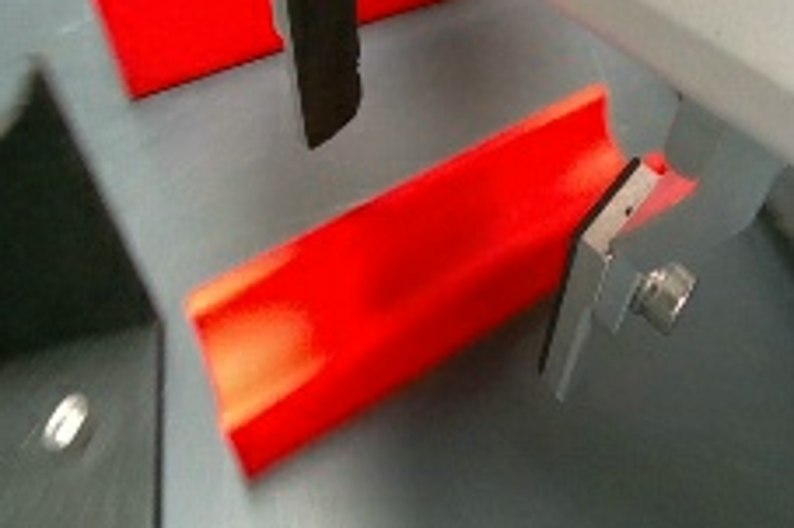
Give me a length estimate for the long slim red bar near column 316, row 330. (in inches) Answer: Roughly 5.9in
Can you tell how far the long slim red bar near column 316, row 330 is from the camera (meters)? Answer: Roughly 0.162m
